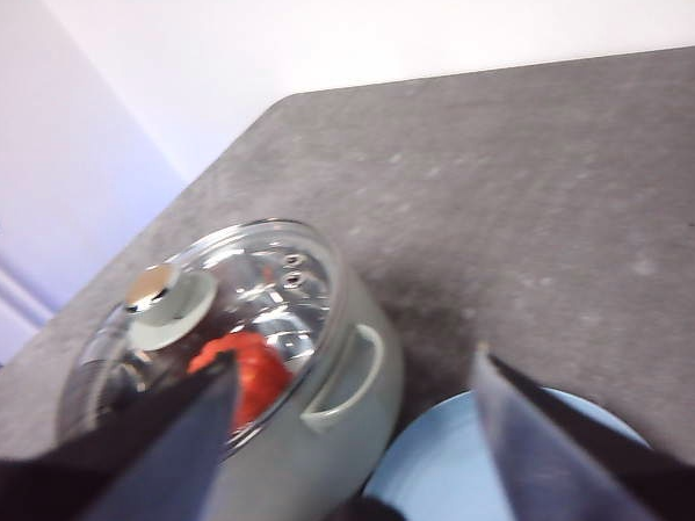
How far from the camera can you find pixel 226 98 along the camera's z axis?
3.821 feet

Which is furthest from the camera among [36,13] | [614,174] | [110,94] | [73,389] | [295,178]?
[110,94]

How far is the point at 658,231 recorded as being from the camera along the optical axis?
1.435 ft

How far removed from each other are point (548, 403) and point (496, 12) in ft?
2.32

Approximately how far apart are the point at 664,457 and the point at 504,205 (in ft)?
1.58

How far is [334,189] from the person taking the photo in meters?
0.72

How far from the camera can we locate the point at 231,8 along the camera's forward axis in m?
0.95

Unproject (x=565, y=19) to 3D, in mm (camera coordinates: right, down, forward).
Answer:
(270, -299, 646)

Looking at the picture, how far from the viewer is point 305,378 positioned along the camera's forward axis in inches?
12.50

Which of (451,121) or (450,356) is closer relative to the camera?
(450,356)

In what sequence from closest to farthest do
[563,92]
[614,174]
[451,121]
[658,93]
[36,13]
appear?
[614,174]
[658,93]
[563,92]
[451,121]
[36,13]

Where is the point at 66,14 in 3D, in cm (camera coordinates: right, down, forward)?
(-66.2, -58.1, 125.0)

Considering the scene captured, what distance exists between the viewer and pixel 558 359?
399mm

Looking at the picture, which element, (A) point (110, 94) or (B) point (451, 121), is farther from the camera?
(A) point (110, 94)

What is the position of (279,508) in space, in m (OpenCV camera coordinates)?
(-0.044, 0.161, 0.341)

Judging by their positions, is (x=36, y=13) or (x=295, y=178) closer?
(x=295, y=178)

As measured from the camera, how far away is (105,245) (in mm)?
1314

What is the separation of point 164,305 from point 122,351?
13.0 cm

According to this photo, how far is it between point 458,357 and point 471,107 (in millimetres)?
400

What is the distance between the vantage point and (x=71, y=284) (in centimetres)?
126.2

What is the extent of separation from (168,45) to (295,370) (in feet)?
3.01

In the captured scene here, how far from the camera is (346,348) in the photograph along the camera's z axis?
1.118ft

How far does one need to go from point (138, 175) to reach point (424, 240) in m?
1.03
